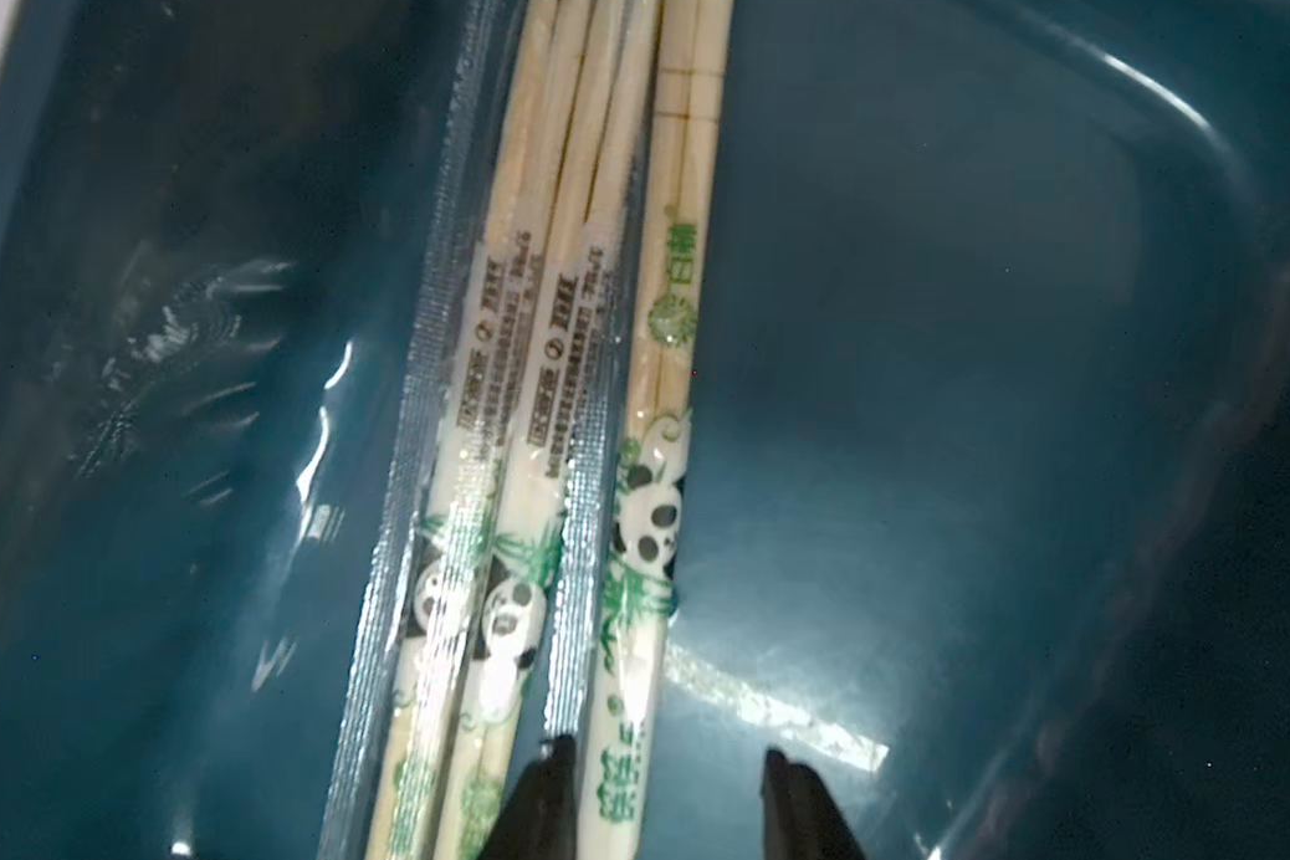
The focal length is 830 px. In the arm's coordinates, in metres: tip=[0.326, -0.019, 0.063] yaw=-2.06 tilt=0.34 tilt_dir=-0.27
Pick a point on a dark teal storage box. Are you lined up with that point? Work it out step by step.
Dark teal storage box: pixel (1274, 338)
Spot straight below the gripper: (679, 615)
Offset right in the image ≈ 0.092 m
Offset up in the image ≈ 0.046 m
Image right, in the arm's axes = (cos(yaw), sin(yaw)) = (cos(-2.06), sin(-2.06)) = (-0.470, -0.883)
Image up, in the arm's axes = (-sin(yaw), cos(yaw)) = (0.883, -0.470)
Move = offset right × image right + offset up × image up = 0.092 × (-0.470, -0.883) + 0.046 × (0.883, -0.470) = (-0.003, -0.103) m
Goal = tip + move = (0.326, -0.019) + (-0.003, -0.103) = (0.323, -0.122) m
Length of the move = √((-0.003)² + (-0.103)²) = 0.103 m
Lined up (within 0.02 m)? 0.103 ≥ 0.02, so no
